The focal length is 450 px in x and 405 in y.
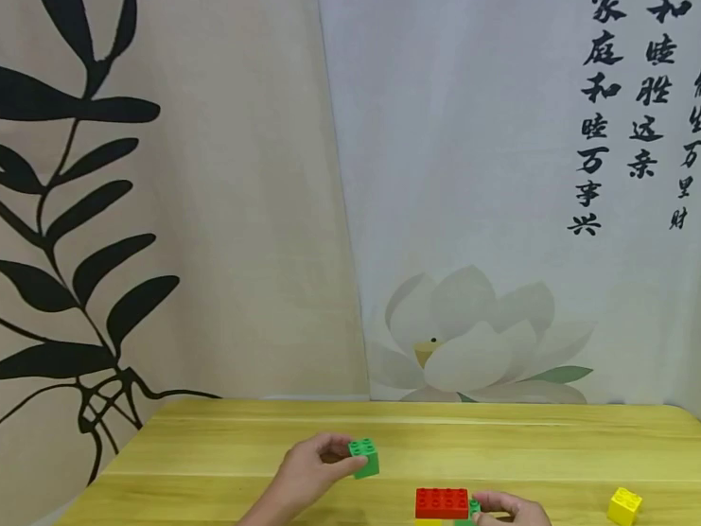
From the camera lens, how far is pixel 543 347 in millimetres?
754

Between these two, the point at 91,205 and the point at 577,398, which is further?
the point at 577,398

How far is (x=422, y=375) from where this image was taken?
0.816 metres

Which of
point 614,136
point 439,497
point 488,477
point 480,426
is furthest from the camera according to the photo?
point 480,426

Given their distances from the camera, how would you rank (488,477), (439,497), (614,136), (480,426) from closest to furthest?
(439,497), (614,136), (488,477), (480,426)

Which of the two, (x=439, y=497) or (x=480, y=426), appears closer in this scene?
(x=439, y=497)

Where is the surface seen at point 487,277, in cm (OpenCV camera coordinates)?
(22.4, 2.6, 71.6)

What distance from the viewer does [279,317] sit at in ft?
2.631

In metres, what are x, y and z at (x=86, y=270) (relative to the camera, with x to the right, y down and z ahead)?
(-0.370, 0.014, 0.733)

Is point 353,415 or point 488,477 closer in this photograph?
point 488,477

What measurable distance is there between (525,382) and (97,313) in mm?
714

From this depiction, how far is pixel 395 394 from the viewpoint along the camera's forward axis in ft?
2.771

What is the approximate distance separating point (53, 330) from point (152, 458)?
0.270 meters

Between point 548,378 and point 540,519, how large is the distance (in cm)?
36.4

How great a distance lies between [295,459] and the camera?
521 mm

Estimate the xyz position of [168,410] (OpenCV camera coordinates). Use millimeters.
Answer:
(-320, 294, 880)

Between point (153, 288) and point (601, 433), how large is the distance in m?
0.797

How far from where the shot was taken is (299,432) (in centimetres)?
78.9

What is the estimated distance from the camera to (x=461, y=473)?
67.1 centimetres

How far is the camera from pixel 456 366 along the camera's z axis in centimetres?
79.6

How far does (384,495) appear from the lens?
0.646m

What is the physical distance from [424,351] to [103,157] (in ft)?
1.893

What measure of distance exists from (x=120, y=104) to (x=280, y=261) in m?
0.306
